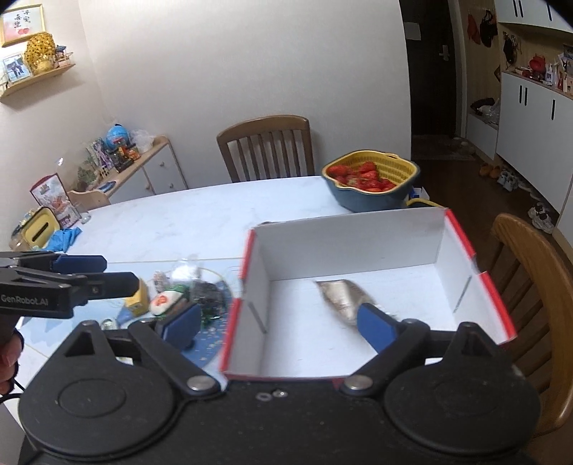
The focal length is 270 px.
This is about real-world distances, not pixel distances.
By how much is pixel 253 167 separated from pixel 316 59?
641 millimetres

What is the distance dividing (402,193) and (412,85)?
2.573 metres

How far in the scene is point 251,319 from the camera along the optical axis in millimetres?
310

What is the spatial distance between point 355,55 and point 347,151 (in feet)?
1.654

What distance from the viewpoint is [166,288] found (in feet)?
1.406

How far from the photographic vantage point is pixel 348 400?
0.169ft

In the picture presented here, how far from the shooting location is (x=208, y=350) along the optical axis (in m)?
0.352

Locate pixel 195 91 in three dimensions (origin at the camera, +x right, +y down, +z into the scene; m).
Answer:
(-0.433, -0.776, 1.136)

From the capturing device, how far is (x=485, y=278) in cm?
22.4

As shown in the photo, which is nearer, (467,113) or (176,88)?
(176,88)

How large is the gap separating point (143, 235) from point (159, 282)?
27.4 cm

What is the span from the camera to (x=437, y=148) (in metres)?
2.252

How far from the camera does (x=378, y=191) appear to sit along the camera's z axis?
0.449 meters

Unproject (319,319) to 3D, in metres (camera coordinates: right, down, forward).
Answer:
(0.053, 0.104, 0.358)

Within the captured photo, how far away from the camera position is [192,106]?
3.914 ft

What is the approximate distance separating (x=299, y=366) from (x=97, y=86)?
1.706m

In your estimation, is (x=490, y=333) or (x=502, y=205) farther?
(x=502, y=205)

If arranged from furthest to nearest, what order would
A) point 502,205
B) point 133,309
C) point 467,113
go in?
point 467,113
point 502,205
point 133,309

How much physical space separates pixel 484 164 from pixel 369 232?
2.434m

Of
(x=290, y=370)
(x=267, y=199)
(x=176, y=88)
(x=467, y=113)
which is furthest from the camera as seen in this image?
(x=467, y=113)

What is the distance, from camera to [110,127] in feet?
3.985

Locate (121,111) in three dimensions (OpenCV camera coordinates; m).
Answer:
(-0.921, -0.770, 1.197)

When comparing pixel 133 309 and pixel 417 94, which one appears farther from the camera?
pixel 417 94
